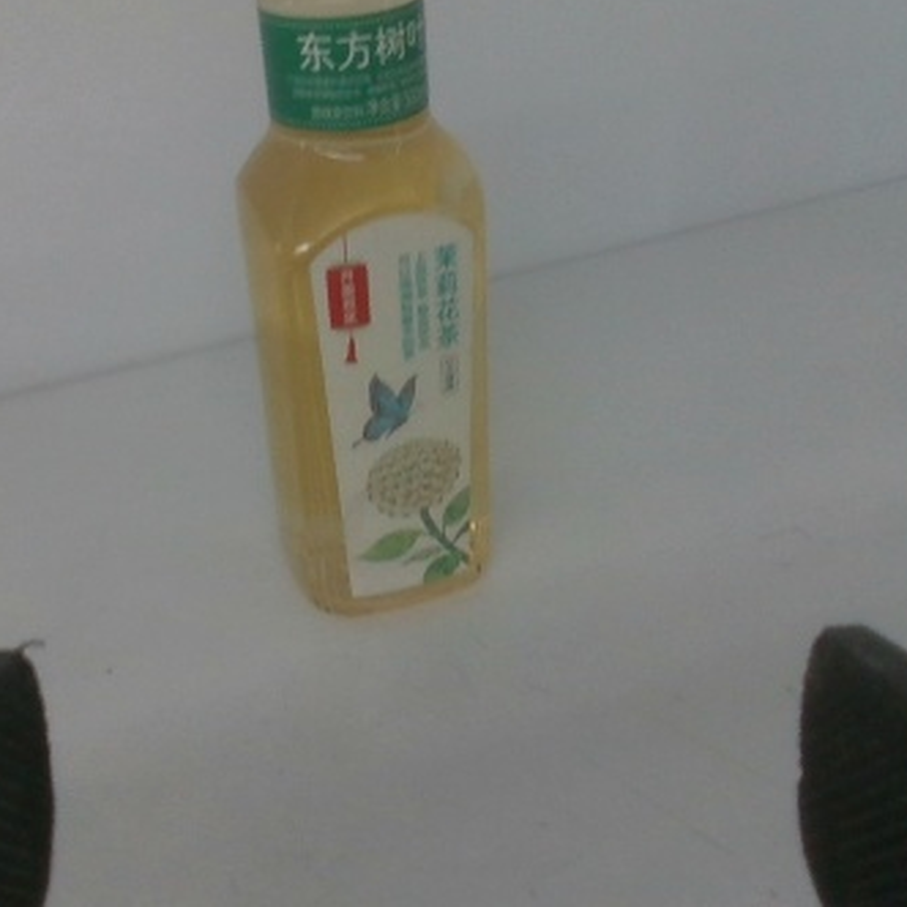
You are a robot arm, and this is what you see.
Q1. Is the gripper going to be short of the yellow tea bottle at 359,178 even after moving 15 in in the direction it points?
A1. no

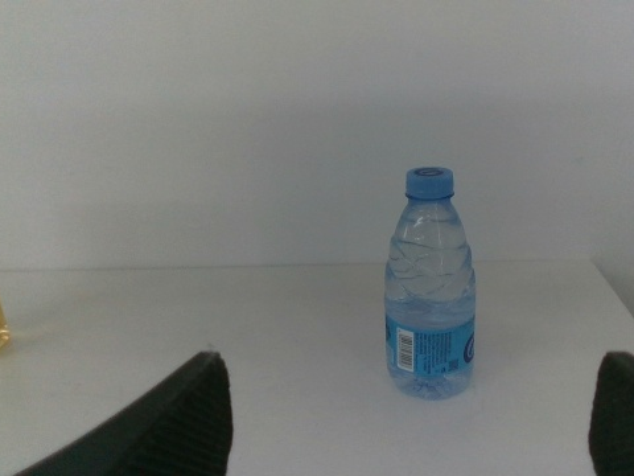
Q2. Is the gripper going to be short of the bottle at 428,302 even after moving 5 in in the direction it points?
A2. yes

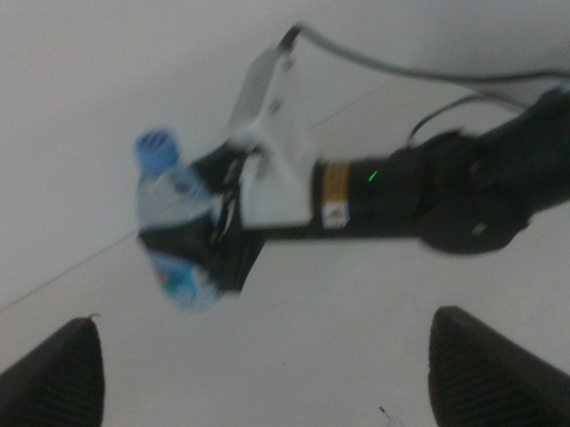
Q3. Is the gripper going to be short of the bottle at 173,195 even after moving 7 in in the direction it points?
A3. yes

